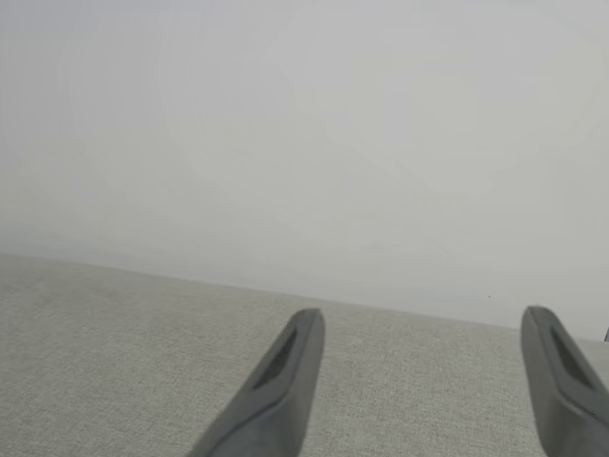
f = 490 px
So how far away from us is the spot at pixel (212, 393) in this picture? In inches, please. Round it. 14 inches
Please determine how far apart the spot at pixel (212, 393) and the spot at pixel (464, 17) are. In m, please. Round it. 0.44 metres
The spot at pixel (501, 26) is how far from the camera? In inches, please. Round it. 19 inches
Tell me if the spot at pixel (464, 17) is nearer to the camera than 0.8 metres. Yes
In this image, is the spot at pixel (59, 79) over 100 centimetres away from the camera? No
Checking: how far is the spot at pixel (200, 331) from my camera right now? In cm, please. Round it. 43 centimetres
